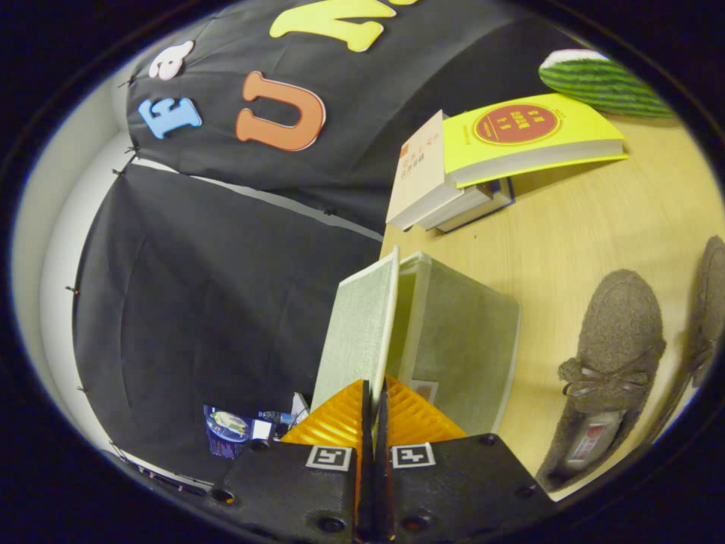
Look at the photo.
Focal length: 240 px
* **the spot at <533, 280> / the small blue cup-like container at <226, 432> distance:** 1064 mm
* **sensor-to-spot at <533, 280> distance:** 247 mm
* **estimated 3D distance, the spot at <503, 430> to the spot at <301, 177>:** 997 mm
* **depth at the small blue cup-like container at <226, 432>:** 601 mm
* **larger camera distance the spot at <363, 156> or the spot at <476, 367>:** the spot at <363, 156>
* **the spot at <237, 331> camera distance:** 913 mm
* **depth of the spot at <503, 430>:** 183 mm
